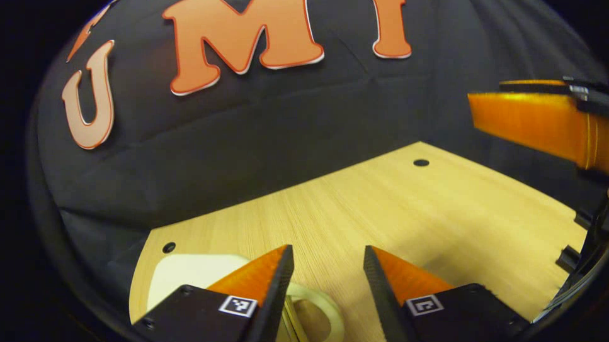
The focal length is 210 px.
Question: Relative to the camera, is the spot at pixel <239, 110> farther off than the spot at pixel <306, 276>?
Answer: Yes

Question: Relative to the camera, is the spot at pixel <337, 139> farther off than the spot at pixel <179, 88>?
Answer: Yes

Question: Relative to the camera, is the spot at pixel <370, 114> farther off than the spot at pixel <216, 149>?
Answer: Yes

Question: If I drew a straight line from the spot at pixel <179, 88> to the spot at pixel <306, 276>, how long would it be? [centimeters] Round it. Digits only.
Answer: 54

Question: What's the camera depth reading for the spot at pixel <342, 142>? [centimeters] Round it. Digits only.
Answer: 60

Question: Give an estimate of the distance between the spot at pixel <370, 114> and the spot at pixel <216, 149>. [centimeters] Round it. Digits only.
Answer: 46

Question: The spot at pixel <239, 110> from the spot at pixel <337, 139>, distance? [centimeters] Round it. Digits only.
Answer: 30

